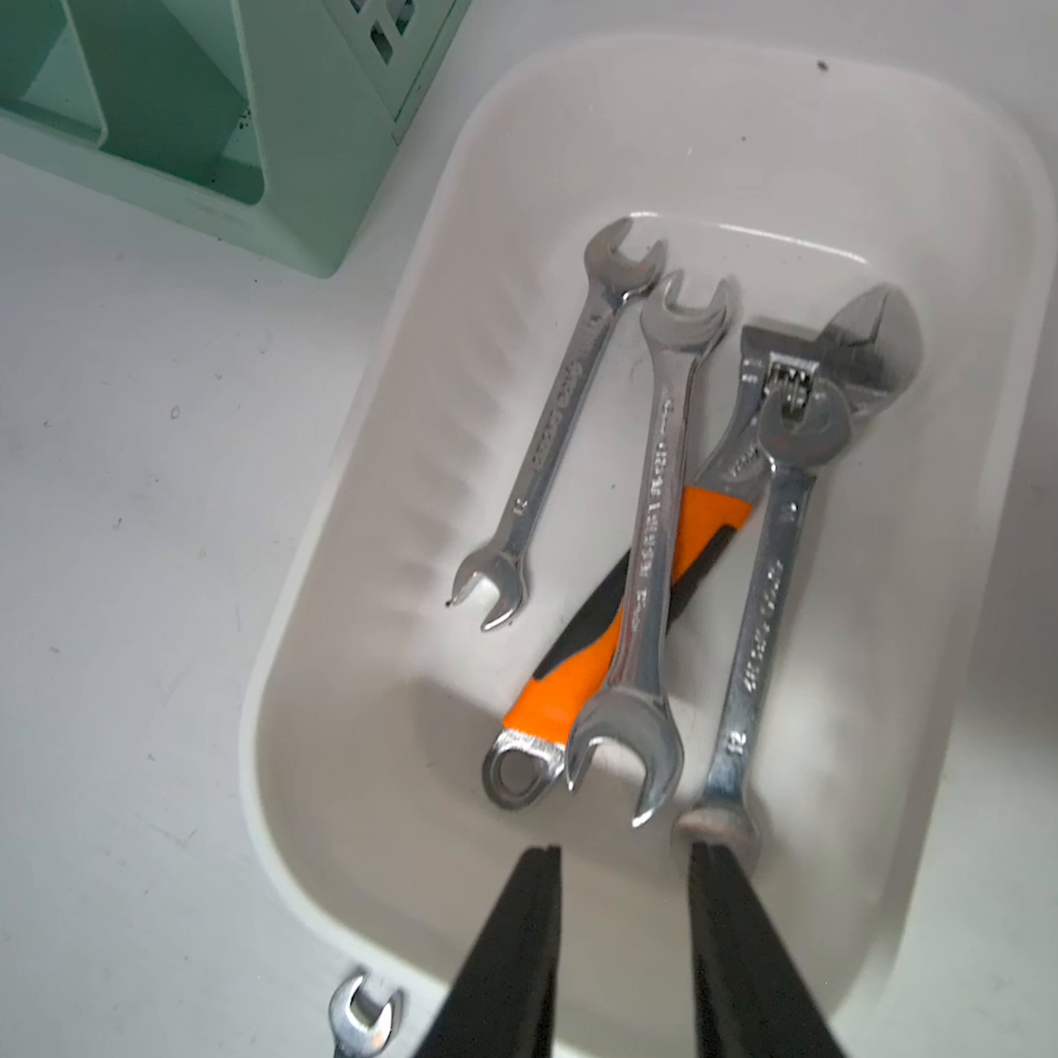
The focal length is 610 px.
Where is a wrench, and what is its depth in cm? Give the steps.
Position in the image: (618, 277)
Edges: (489, 582), (624, 257)
Apparent size = sqrt((624 - 489)^2 + (582 - 257)^2) = 352 px
True size: about 12.5 cm
Depth = focal length * true size / apparent size = 610 * 12.5 / 352 = 21.7 cm
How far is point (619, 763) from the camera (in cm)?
19.6
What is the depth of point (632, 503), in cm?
21.8
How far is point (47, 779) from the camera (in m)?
0.234
